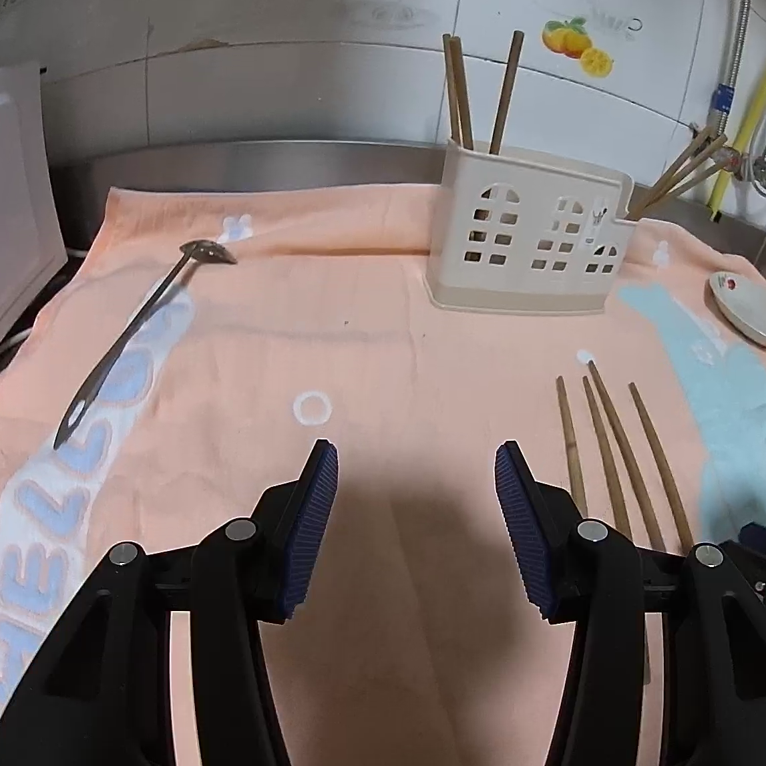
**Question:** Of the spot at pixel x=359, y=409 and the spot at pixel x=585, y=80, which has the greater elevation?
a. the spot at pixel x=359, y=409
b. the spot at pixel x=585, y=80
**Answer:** b

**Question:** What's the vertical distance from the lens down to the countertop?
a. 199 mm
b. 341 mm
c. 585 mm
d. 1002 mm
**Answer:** a

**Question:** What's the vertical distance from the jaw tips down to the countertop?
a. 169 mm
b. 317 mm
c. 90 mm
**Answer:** c

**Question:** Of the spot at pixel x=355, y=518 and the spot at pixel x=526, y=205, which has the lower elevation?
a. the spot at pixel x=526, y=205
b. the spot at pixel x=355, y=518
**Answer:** b

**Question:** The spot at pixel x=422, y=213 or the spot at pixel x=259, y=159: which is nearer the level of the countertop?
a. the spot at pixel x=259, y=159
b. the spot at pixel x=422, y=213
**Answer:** b

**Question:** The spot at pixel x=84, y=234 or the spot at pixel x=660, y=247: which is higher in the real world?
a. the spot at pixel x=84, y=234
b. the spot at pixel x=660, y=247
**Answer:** b

